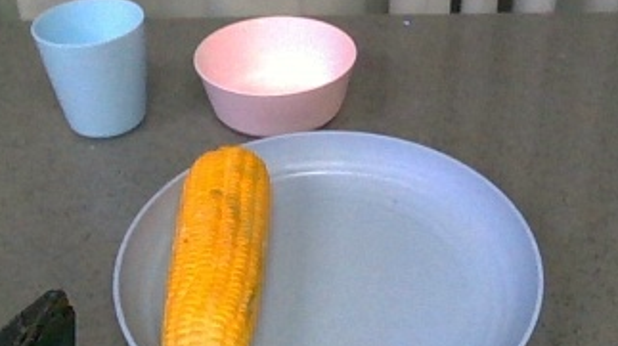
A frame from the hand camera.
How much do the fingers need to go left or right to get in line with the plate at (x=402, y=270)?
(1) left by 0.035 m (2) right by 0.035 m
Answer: 2
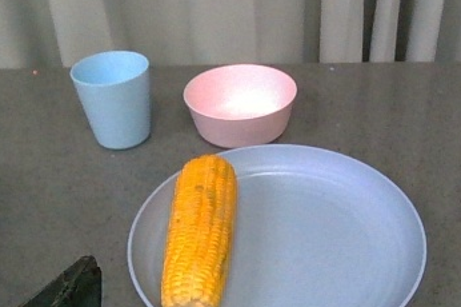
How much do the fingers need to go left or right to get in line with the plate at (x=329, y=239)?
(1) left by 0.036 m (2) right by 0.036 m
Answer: 2
